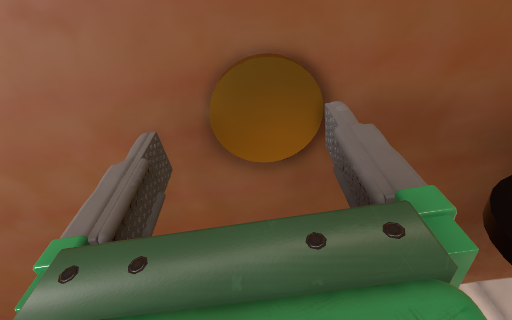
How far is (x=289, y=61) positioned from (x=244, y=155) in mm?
68

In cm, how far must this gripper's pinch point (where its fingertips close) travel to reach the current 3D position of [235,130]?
1.9

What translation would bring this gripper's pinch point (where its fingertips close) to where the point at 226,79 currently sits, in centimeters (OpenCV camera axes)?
(-1.0, -3.4, -0.3)

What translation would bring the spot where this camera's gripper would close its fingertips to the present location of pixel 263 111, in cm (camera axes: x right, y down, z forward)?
(1.2, -1.8, 1.0)

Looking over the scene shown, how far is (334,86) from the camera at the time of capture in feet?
0.536

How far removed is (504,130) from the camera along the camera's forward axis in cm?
18.8

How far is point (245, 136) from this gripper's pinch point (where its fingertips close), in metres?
0.020

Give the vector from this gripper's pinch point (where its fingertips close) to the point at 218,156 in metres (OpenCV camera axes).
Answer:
(-0.020, 0.010, 0.037)

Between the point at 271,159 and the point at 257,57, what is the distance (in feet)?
0.229

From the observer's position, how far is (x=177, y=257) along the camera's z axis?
0.206ft

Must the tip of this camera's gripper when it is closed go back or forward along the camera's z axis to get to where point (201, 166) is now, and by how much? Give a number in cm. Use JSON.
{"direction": "forward", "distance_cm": 4.2}

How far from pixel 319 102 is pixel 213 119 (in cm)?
6.7

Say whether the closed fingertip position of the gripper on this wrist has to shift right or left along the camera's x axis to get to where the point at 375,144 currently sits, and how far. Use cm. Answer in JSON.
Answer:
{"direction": "right", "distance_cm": 5.5}

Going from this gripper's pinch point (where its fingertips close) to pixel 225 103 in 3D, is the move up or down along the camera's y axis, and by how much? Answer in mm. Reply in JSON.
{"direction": "up", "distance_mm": 22}

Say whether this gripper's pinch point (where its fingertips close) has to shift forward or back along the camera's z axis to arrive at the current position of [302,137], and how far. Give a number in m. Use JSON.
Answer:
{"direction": "forward", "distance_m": 0.022}

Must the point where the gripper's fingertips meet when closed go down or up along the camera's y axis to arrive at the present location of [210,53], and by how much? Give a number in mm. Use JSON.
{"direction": "up", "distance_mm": 48}

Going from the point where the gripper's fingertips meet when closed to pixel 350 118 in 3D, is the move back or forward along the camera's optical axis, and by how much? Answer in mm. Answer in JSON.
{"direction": "back", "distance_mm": 30}

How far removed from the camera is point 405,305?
0.046 meters

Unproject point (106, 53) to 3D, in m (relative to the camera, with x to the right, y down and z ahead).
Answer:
(-0.084, -0.060, 0.147)

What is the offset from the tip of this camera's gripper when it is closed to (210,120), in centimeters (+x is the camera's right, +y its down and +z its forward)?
(-2.1, -1.2, 1.2)
